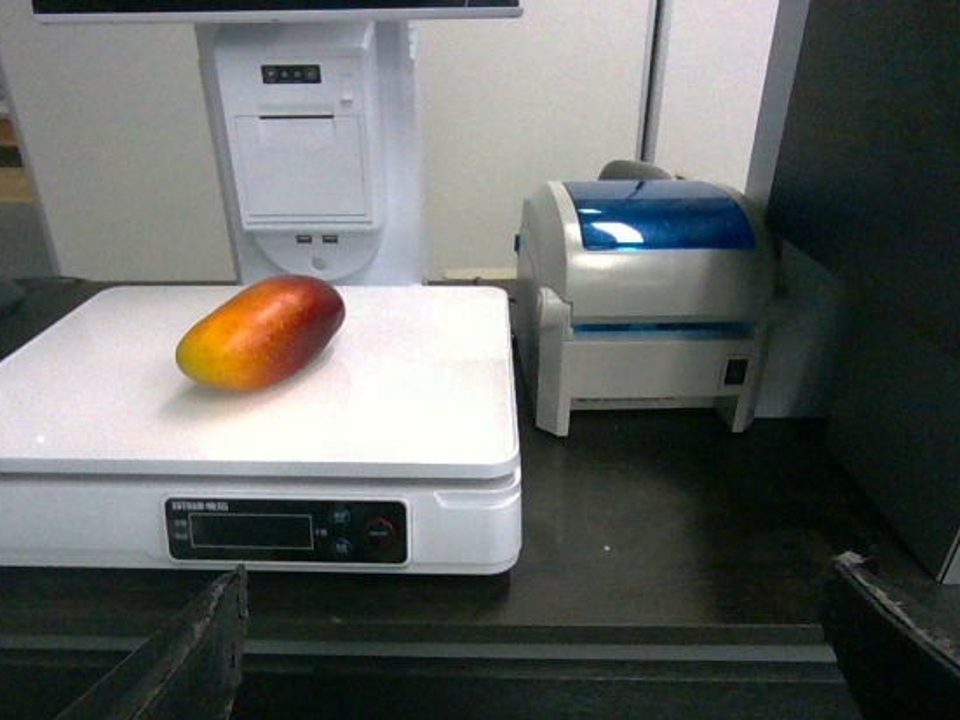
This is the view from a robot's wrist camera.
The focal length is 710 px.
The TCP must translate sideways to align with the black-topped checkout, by 8.7 cm right.
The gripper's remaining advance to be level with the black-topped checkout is 20.4 cm.
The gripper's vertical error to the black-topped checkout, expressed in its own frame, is 25.6 cm down.
